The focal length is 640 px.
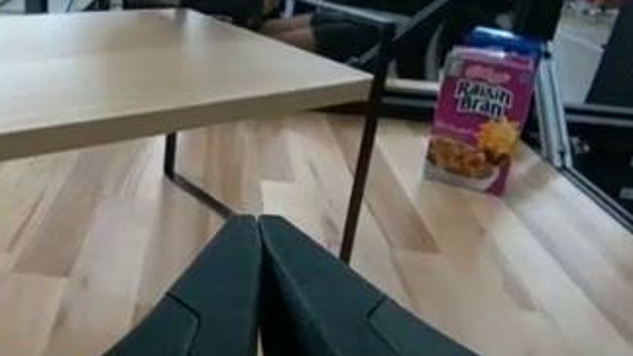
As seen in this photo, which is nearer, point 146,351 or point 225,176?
point 146,351

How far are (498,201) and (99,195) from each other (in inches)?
14.17

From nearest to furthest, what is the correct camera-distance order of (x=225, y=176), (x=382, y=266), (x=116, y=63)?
(x=116, y=63) < (x=382, y=266) < (x=225, y=176)

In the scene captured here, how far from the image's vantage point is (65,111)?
0.853 ft

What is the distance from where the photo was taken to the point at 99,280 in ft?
1.32

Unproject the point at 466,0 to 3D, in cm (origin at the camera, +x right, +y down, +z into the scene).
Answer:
(17.2, -20.7, 77.0)

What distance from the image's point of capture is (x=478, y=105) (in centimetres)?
60.7

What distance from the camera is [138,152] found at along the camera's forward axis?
1.949ft

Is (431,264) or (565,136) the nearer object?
(431,264)

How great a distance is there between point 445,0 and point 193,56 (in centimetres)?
45.5

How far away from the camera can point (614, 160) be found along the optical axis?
33.48 inches

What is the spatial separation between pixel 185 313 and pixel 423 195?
21.68 inches

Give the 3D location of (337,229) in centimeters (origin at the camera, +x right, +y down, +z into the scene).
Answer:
(1.4, 4.0, 52.1)

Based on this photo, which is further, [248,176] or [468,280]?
[248,176]

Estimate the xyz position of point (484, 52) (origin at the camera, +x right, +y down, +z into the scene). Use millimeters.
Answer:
(152, -117, 617)

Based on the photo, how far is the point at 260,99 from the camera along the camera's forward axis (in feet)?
1.05

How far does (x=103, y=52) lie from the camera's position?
35.3 cm

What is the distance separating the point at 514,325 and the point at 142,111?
29.2 cm

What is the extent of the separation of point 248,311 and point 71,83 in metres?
0.26

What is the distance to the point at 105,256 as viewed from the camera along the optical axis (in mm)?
426

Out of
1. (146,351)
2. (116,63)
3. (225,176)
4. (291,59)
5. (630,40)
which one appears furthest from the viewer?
(630,40)

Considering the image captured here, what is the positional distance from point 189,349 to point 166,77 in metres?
0.28

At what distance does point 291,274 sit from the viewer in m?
0.08
